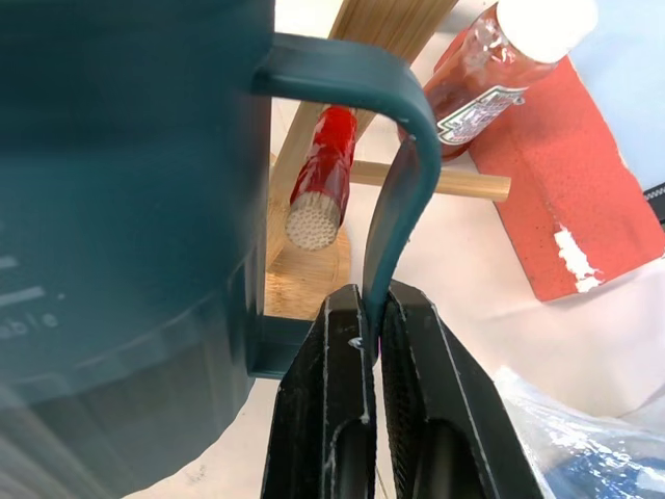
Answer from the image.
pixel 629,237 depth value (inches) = 12
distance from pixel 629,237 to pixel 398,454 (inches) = 13
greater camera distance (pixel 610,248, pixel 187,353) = pixel 610,248
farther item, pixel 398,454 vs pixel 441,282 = pixel 441,282
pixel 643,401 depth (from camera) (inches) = 13
